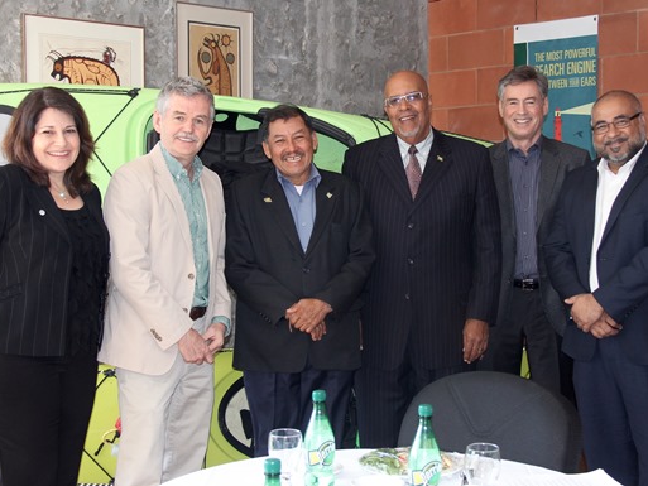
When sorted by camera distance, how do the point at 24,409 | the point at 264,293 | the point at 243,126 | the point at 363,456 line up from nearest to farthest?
the point at 363,456 < the point at 24,409 < the point at 264,293 < the point at 243,126

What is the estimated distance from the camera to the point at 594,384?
9.89 feet

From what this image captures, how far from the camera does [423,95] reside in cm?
311

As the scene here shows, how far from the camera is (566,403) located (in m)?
2.09

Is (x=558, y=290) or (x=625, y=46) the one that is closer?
(x=558, y=290)

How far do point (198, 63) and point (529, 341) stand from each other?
216cm

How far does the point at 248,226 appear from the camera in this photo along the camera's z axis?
297cm

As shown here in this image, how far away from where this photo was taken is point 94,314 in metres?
2.59

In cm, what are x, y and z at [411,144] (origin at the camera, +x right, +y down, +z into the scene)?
(30, -34, 311)

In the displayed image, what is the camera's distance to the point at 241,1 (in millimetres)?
4581

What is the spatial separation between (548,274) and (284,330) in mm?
925

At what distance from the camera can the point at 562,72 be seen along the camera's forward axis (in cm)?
472

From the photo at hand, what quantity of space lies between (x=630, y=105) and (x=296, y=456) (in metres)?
1.81

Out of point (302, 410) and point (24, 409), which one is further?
point (302, 410)

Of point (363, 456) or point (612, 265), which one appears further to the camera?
point (612, 265)

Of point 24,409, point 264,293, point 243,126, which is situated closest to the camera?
point 24,409

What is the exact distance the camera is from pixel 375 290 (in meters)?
3.06

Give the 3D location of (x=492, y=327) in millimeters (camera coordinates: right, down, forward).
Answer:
(593, 299, 3185)

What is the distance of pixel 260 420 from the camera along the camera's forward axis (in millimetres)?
2961

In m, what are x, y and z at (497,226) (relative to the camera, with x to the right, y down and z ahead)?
(0.59, -0.06, 3.06)

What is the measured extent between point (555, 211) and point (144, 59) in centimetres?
205

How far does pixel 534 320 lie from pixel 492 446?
1.49 metres

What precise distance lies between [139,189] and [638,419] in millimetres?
1748
